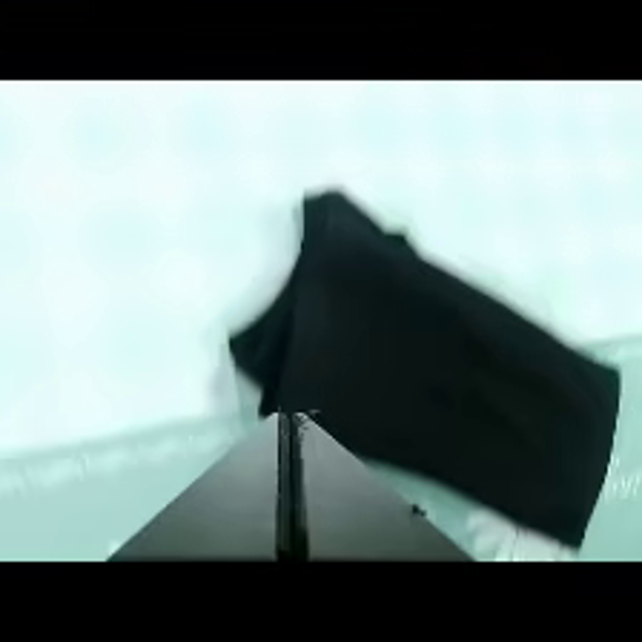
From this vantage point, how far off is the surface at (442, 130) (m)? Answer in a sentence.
The surface at (442, 130) has a depth from the camera of 0.610 meters.
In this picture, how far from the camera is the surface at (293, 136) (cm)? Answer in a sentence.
From where the picture was taken, the surface at (293, 136) is about 54.7 centimeters away.
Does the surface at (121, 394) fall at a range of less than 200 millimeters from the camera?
no
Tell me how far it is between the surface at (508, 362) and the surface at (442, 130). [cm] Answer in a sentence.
The direct distance between the surface at (508, 362) and the surface at (442, 130) works out to 21.3 centimeters.
